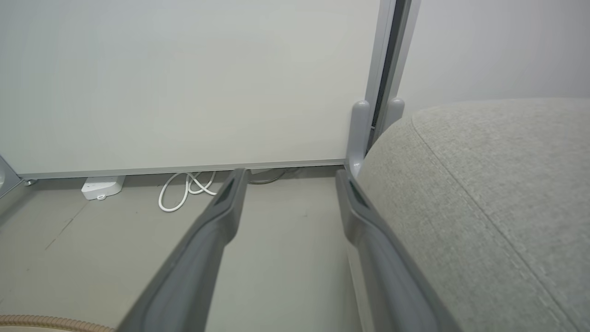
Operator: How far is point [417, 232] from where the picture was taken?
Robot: Roughly 168 mm from the viewpoint.
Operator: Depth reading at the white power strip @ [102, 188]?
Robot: That's 611 mm.
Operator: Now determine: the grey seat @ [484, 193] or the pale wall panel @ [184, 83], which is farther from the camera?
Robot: The pale wall panel, it's more distant.
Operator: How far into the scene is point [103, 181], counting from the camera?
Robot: I'd estimate 623 mm.
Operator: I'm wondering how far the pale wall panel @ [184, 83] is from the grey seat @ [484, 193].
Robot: Just about 512 mm.
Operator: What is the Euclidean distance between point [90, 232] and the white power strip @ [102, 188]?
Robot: That's roughly 134 mm.
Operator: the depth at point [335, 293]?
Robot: Looks like 412 mm.
